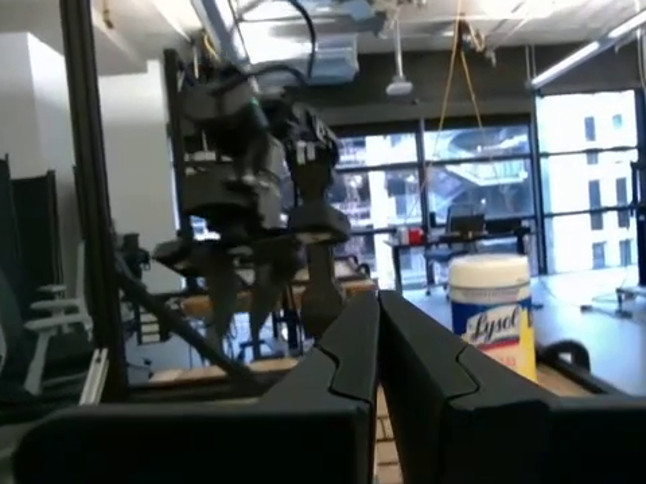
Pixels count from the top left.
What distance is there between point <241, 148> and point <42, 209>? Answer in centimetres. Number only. 377
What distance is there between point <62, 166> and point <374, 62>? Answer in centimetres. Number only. 321
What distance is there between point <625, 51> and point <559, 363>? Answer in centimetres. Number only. 542
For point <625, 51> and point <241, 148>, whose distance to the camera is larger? point <625, 51>
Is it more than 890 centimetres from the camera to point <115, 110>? no
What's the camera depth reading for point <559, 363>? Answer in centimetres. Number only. 70
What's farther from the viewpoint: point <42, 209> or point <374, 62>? point <374, 62>
